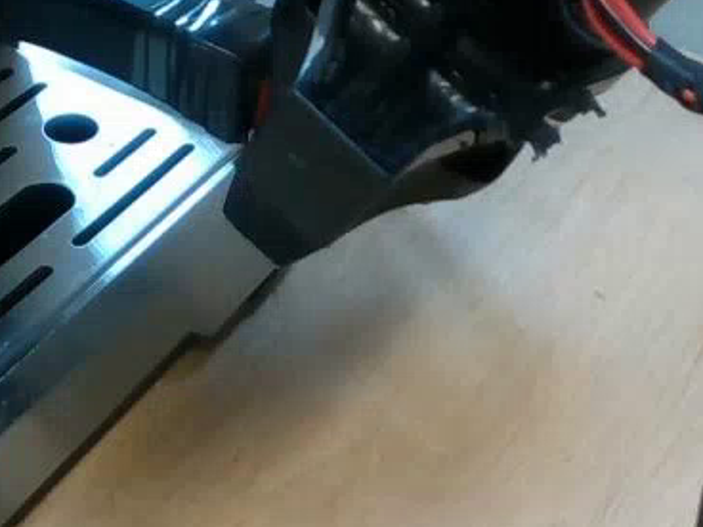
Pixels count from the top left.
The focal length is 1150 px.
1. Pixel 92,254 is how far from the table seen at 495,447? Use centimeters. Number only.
15.0
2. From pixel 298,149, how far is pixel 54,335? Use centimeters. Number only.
13.0
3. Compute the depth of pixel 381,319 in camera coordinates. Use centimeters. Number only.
43.7
